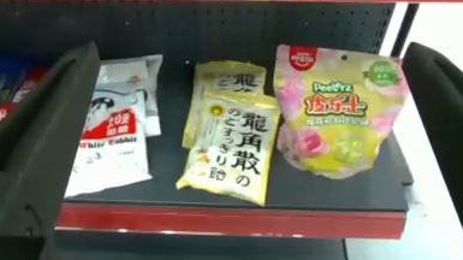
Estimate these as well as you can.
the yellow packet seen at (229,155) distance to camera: 605 mm
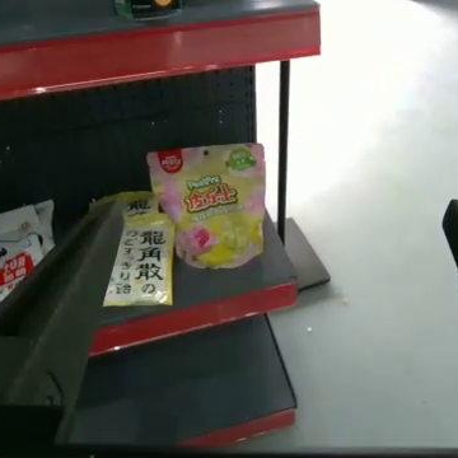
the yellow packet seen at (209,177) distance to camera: 621 mm
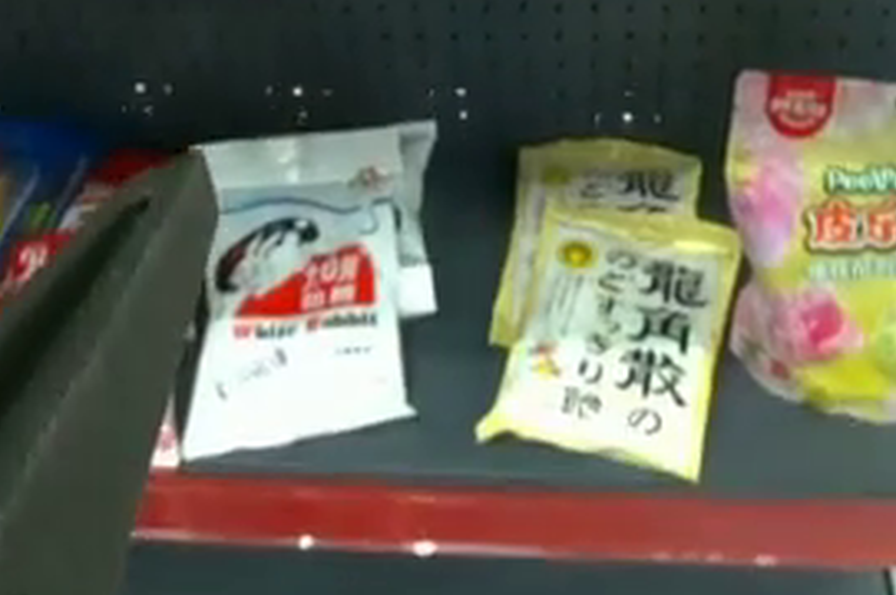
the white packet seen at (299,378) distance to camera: 659 mm
